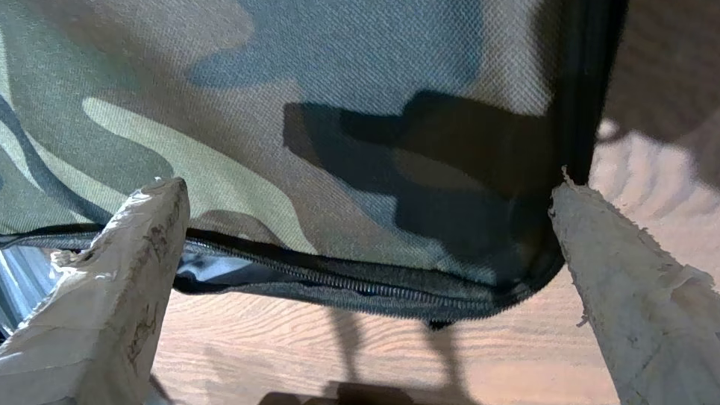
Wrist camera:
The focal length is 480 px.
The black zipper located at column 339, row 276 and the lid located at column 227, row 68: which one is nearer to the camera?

the lid

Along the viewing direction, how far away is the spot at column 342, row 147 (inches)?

6.7 in

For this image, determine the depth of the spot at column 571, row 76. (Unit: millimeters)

138 mm

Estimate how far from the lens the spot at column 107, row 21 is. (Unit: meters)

0.173 m

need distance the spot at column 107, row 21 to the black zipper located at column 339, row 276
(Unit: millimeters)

129 mm

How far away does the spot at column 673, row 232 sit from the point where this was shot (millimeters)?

313 mm

